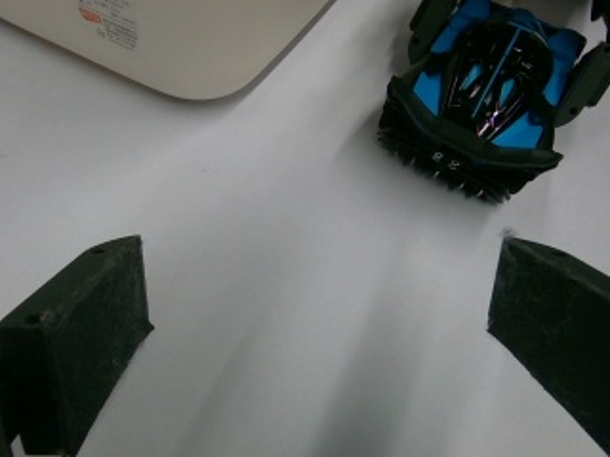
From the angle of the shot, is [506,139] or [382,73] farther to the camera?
[382,73]

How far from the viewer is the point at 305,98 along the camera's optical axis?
201mm

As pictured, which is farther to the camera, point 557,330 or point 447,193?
point 447,193

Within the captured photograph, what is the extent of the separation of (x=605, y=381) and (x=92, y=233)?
151 millimetres

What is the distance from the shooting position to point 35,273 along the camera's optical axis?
13.6cm

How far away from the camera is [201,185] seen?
6.50 inches

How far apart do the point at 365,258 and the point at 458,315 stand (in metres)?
0.039

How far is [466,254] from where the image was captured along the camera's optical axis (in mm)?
167

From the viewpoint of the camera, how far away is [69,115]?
0.174 m

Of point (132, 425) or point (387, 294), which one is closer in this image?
point (132, 425)

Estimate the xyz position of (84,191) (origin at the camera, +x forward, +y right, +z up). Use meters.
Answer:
(0.156, -0.086, 0.014)

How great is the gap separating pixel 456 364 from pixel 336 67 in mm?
154

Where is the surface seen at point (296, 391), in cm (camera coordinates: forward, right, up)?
(13.0, -0.3, -5.1)

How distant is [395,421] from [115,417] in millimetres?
85

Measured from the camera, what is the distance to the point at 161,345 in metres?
0.131

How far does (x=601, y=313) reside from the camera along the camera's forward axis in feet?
0.238

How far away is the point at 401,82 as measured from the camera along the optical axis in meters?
0.163
